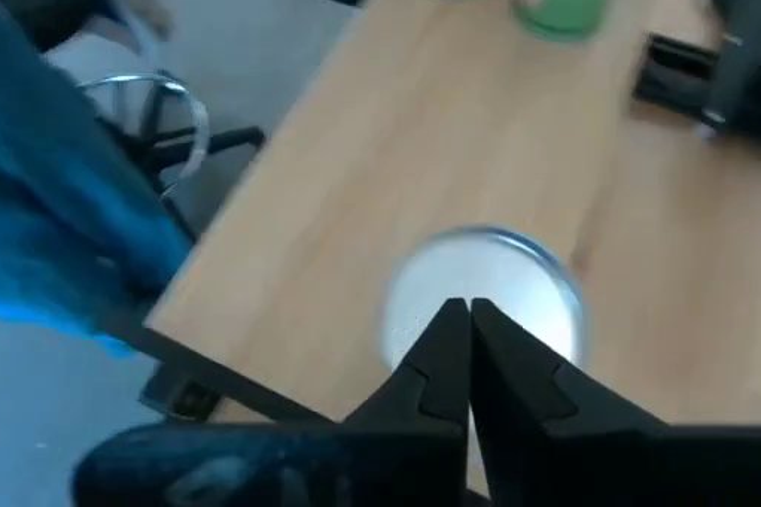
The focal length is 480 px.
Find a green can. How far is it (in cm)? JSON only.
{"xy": [559, 0], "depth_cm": 30.6}
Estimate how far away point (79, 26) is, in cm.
76.9
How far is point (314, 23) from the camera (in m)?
1.538
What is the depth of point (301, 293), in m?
0.262
